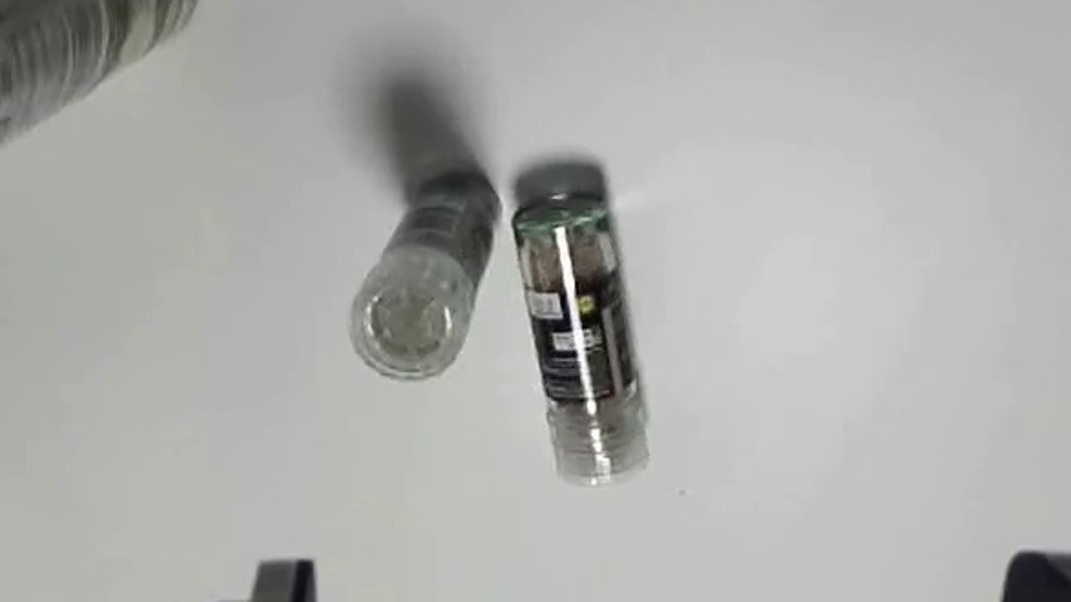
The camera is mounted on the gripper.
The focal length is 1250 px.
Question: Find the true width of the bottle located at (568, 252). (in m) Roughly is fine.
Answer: It's about 0.04m across.

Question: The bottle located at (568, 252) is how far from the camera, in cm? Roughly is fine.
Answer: 54cm, roughly.

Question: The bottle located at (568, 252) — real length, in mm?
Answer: I'd put the bottle located at (568, 252) at 137mm.

